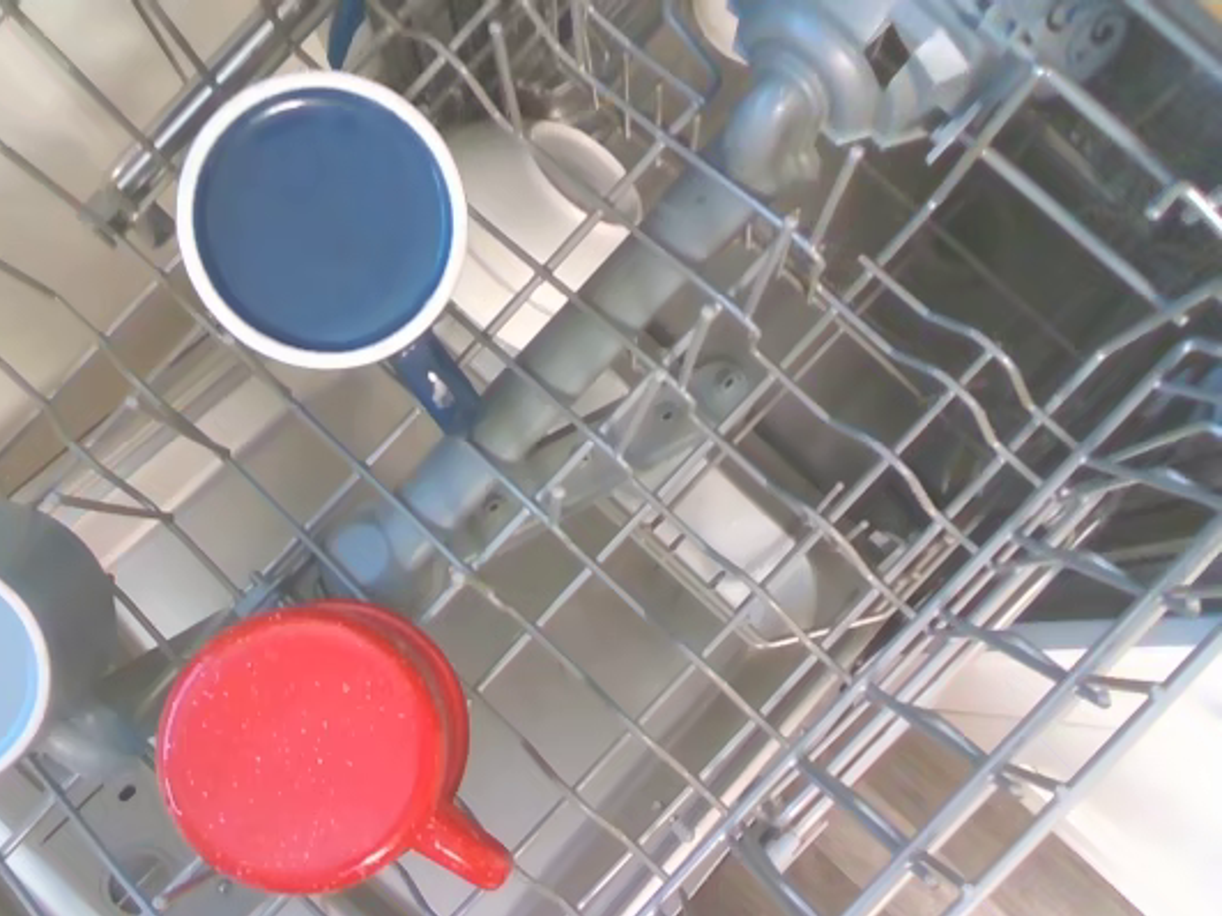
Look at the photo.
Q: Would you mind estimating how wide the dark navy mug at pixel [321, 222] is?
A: 3in
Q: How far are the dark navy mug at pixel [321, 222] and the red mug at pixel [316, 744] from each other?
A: 6in
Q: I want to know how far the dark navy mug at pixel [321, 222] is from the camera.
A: 16in
